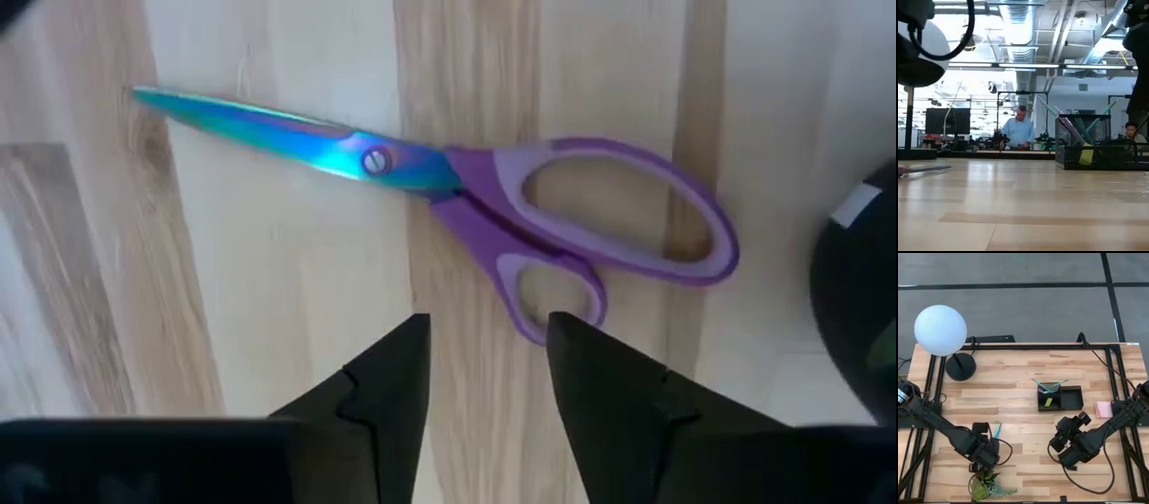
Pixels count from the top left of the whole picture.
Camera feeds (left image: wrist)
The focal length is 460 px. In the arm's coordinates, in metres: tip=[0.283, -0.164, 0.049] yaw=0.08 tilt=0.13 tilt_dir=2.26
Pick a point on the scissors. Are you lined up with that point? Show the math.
Scissors: at (462, 189)
Spot straight below the gripper: (492, 276)
Gap right in the picture ≈ -0.011 m
Gap up in the picture ≈ 0.030 m
Picture right, in the arm's axes = (cos(yaw), sin(yaw)) = (cos(0.08), sin(0.08)) = (0.997, 0.080)
Picture up, in the arm's axes = (-sin(yaw), cos(yaw)) = (-0.080, 0.997)
Move = gap right · picture right + gap up · picture up = -0.011 · (0.997, 0.080) + 0.030 · (-0.080, 0.997) = (-0.013, 0.029) m
Target = tip + move = (0.283, -0.164) + (-0.013, 0.029) = (0.270, -0.135) m
Distance to move = √((-0.013)² + 0.029²) = 0.032 m
Lined up (within 0.02 m)? 0.032 ≥ 0.02, so no
